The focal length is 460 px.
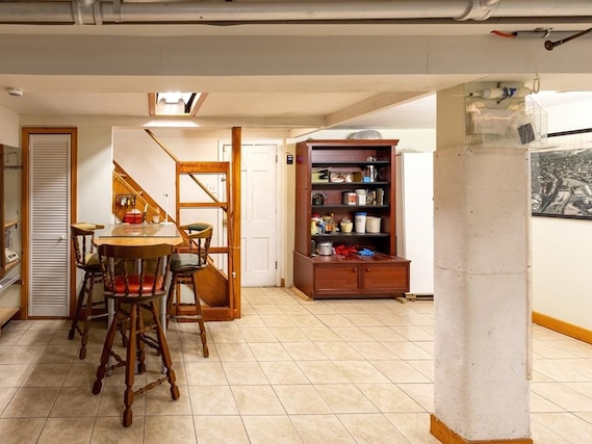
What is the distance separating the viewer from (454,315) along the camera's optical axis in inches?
95.0

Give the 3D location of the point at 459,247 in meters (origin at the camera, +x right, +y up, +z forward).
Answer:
(0.84, -0.13, 2.37)

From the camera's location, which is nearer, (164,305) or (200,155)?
(164,305)

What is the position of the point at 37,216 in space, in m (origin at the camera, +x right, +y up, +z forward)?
(-2.66, 0.05, 4.81)

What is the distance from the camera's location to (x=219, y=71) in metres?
2.18

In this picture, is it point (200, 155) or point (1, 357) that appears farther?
point (200, 155)

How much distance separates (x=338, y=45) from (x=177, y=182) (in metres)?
2.89

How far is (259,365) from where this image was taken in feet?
11.9

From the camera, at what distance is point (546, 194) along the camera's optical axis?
15.3ft

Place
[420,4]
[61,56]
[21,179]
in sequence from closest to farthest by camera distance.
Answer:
[420,4], [61,56], [21,179]

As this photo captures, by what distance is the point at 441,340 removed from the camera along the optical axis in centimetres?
251

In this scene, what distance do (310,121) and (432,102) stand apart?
1377mm

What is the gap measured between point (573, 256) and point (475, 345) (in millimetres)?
2643

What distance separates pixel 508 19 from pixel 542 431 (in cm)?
225

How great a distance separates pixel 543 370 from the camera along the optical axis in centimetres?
358

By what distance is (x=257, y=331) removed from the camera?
453cm

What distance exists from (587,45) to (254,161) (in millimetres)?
4766

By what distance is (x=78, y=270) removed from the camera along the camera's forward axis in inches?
190

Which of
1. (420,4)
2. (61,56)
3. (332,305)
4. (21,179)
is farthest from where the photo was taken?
(332,305)

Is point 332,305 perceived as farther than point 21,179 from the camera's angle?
Yes

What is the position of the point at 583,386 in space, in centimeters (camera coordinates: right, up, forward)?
(207, -118, 330)

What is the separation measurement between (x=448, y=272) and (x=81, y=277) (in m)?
3.89

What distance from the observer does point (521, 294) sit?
2366mm
